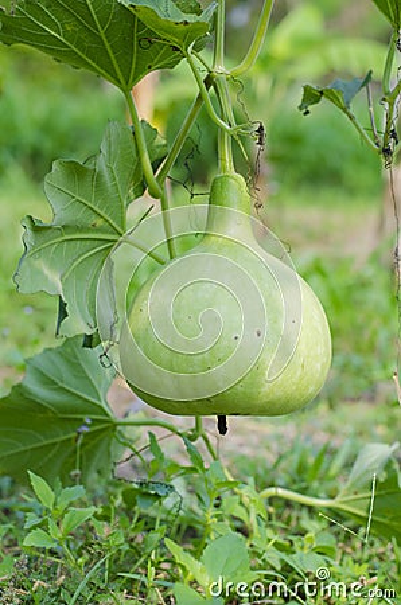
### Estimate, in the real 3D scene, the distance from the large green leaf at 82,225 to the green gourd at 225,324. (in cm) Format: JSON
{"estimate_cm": 22.6}

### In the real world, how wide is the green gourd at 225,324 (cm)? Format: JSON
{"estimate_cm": 18.2}

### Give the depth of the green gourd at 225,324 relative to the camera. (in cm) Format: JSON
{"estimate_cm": 122.1}

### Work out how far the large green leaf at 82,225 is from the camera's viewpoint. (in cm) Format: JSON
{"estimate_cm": 136.5}

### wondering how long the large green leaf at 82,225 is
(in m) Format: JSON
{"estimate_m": 0.220}

